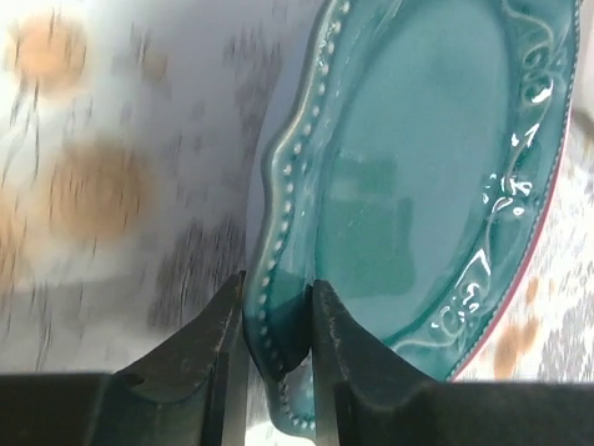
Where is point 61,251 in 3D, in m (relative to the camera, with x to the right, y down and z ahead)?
(-0.066, 0.008, 0.136)

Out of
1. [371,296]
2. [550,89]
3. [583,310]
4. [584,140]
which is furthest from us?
[583,310]

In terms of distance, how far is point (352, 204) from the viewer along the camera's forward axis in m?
0.175

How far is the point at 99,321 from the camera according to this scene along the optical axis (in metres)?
0.146

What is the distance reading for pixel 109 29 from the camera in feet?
0.450

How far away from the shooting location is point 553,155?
0.232m

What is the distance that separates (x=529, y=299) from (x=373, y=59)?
299 mm

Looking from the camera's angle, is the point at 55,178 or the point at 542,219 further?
the point at 542,219

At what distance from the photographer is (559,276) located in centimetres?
43.1

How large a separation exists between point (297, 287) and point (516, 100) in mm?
154

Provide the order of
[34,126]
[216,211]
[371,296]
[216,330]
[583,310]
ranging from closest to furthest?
[216,330], [34,126], [216,211], [371,296], [583,310]

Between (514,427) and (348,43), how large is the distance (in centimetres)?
10.3

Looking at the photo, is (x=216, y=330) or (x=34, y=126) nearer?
(x=216, y=330)

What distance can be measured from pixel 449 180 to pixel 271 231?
125 millimetres

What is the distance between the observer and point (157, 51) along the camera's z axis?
0.148 metres

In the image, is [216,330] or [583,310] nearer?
[216,330]

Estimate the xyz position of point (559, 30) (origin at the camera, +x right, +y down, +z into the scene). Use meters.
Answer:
(0.108, -0.079, 0.203)

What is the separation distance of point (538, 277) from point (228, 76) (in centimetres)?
32.8

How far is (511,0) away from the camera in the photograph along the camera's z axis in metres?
0.192

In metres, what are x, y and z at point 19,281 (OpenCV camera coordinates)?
(-0.075, 0.016, 0.129)

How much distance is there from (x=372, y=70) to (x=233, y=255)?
8.0cm

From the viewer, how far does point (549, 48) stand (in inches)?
8.20

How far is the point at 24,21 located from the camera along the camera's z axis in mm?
122
